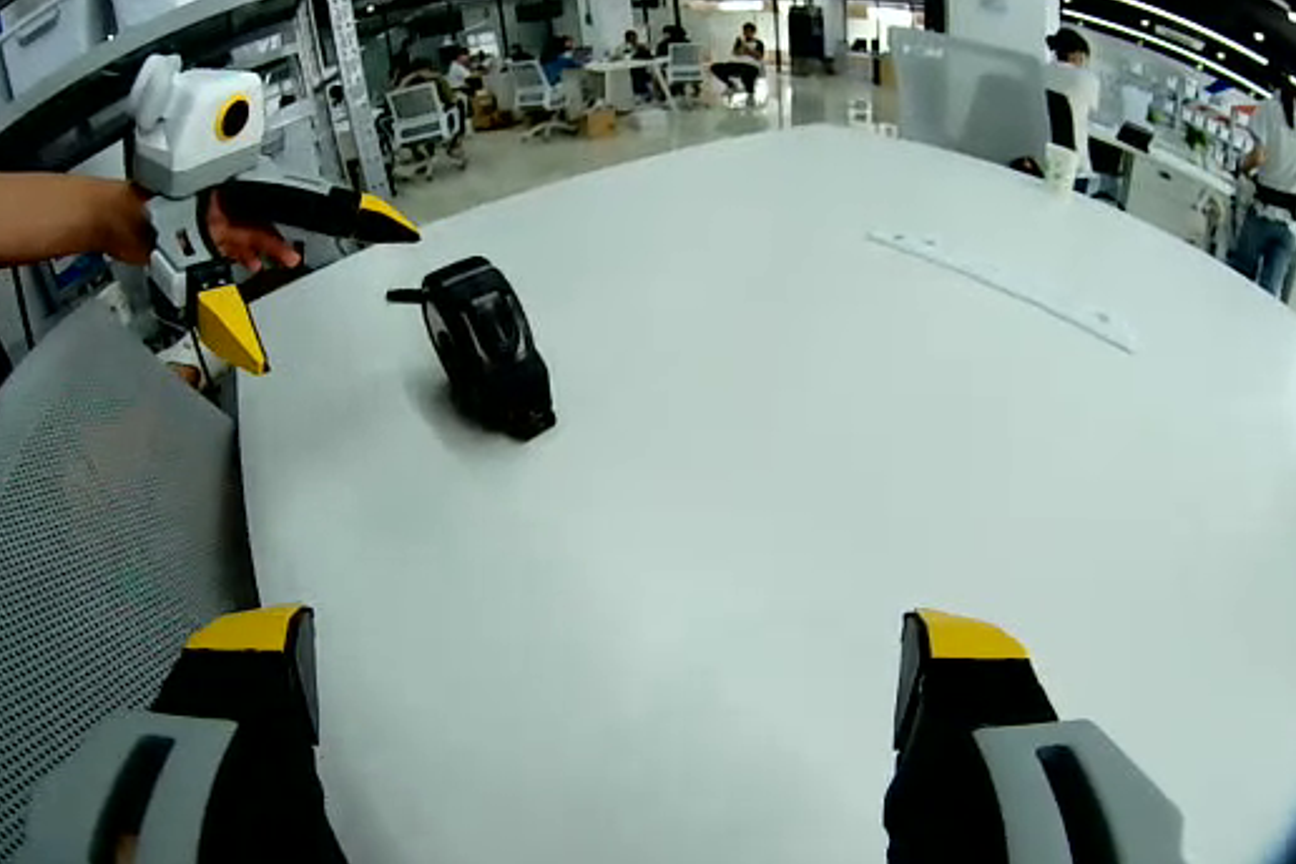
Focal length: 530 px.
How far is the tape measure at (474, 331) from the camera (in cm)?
29.9
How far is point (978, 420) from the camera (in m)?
0.259
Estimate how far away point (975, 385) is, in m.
0.284
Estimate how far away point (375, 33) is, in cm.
449.5
